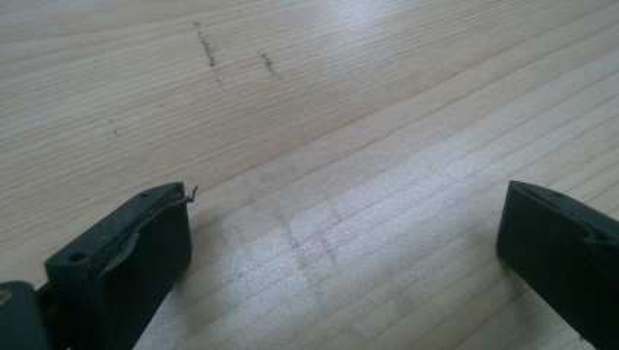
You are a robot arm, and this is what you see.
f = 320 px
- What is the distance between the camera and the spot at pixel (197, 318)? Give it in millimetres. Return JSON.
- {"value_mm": 90}
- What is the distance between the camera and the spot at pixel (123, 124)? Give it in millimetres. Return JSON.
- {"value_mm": 120}
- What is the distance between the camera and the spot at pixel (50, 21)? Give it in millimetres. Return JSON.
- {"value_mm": 145}
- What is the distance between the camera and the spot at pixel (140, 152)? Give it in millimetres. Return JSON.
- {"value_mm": 115}
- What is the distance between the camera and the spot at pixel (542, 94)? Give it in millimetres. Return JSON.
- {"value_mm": 126}
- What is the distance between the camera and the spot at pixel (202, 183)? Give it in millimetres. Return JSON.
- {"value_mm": 109}
